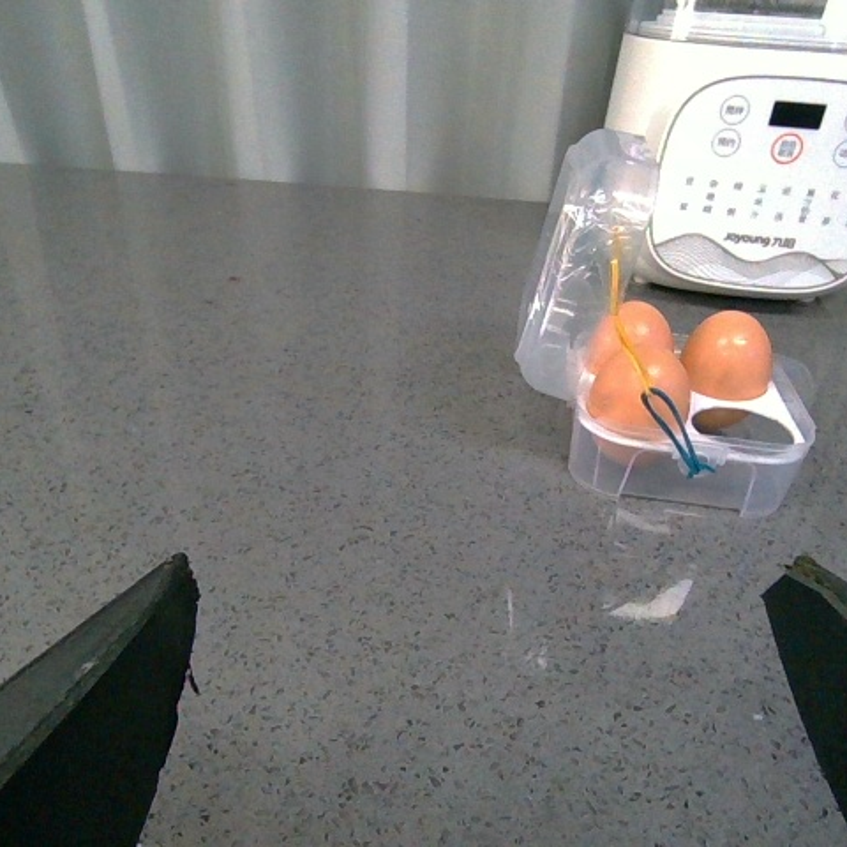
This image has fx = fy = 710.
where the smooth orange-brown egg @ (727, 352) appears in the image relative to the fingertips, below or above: above
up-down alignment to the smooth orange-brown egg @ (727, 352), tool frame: 2.3 inches down
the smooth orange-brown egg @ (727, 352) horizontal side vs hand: right
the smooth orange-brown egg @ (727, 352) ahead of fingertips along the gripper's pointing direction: 8.7 inches
